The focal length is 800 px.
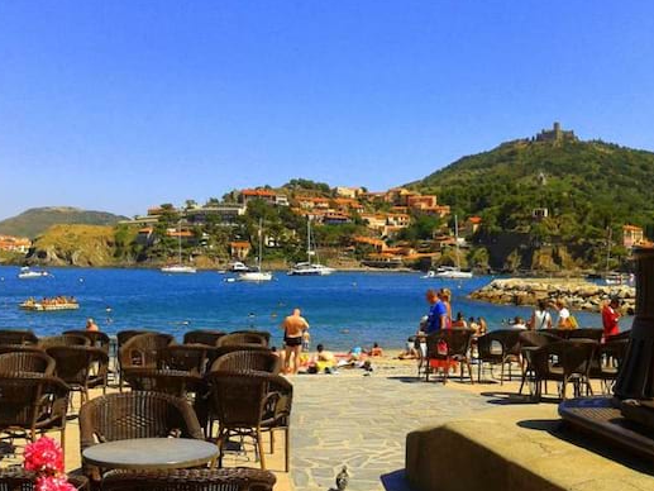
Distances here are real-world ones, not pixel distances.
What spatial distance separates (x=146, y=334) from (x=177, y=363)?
1545 millimetres

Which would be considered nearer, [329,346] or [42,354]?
[42,354]

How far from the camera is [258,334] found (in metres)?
10.1

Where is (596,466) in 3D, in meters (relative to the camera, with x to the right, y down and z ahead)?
(1.30, 1.06, 3.83)

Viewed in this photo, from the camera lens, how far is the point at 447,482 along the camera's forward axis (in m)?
5.00

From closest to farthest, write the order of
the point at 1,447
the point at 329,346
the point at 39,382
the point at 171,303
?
the point at 39,382 → the point at 1,447 → the point at 329,346 → the point at 171,303

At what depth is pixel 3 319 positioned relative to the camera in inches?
2046

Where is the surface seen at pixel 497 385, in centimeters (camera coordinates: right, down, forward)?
(237, 194, 1108)

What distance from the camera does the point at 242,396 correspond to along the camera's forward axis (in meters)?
5.74

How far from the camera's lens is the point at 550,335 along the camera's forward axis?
33.3 feet

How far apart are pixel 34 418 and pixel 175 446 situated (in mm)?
1816

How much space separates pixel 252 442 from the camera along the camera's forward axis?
7.10 meters

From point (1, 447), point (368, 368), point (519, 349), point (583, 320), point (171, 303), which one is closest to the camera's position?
point (1, 447)

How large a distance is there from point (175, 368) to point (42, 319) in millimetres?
45927

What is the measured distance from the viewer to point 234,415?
5782mm

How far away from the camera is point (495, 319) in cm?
5433

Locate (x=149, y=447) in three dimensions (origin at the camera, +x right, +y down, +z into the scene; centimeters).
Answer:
(-88, 101, 404)

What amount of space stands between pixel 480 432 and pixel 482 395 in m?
5.27

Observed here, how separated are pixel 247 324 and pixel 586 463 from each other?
44.0m

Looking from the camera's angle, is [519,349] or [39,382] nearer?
[39,382]

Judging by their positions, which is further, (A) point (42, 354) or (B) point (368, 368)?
(B) point (368, 368)

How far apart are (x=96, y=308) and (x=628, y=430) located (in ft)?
208

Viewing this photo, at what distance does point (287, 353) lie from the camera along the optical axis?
13461 mm
